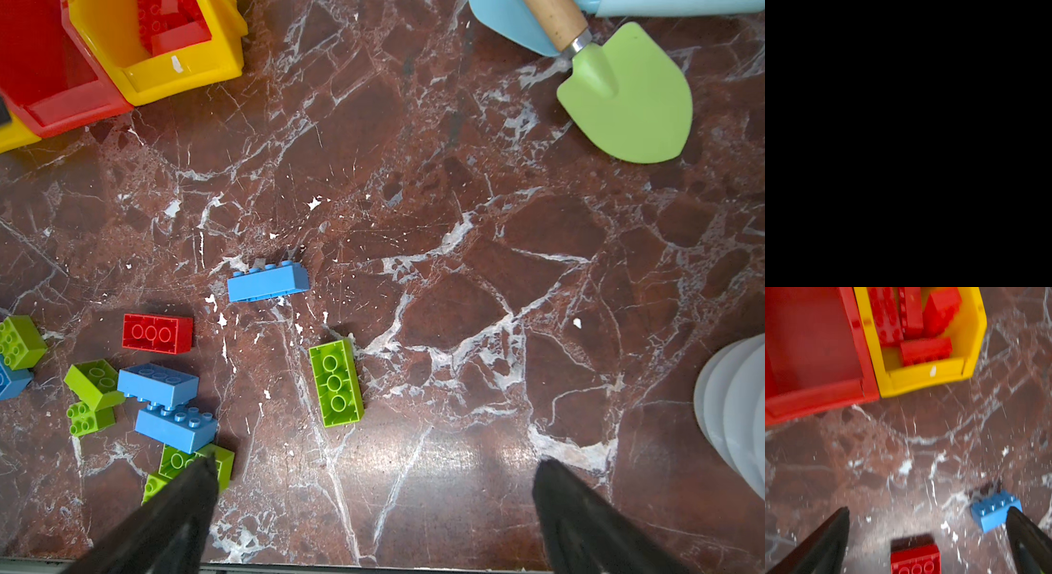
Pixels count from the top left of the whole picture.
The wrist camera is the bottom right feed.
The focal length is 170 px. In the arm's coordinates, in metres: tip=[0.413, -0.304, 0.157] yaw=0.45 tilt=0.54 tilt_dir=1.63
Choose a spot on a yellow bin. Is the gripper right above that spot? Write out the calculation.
Yellow bin: at (922, 378)
Spot straight below the gripper: (901, 462)
Offset right in the picture ~ 0.020 m
Offset up in the picture ~ 0.099 m
Picture right, in the arm's axes = (cos(yaw), sin(yaw)) = (cos(0.45), sin(0.45)) = (0.900, 0.435)
Picture up, in the arm's axes = (-sin(yaw), cos(yaw)) = (-0.435, 0.900)
Move = offset right * picture right + offset up * picture up = 0.020 * (0.900, 0.435) + 0.099 * (-0.435, 0.900) = (-0.025, 0.098) m
Goal = tip + move = (0.413, -0.304) + (-0.025, 0.098) = (0.388, -0.206) m
Length of the move = sqrt((-0.025)**2 + 0.098**2) = 0.101 m
Lined up (within 0.02 m)? 0.101 >= 0.02, so no
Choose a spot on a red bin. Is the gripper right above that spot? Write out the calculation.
Red bin: at (774, 345)
Spot straight below the gripper: (901, 462)
Offset right in the picture ~ -0.145 m
Offset up in the picture ~ 0.132 m
Picture right, in the arm's axes = (cos(yaw), sin(yaw)) = (cos(0.45), sin(0.45)) = (0.900, 0.435)
Picture up, in the arm's axes = (-sin(yaw), cos(yaw)) = (-0.435, 0.900)
Move = offset right * picture right + offset up * picture up = -0.145 * (0.900, 0.435) + 0.132 * (-0.435, 0.900) = (-0.188, 0.056) m
Goal = tip + move = (0.413, -0.304) + (-0.188, 0.056) = (0.225, -0.248) m
Length of the move = sqrt((-0.188)**2 + 0.056**2) = 0.196 m
Lined up (within 0.02 m)? 0.196 >= 0.02, so no
